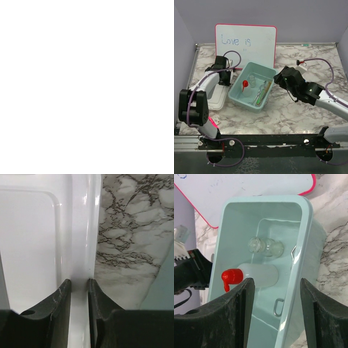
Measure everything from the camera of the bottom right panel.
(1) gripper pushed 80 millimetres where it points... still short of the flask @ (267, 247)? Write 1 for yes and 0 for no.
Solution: 1
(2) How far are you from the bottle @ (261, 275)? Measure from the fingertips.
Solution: 223 millimetres.
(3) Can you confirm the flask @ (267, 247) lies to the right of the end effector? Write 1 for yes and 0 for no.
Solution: 0
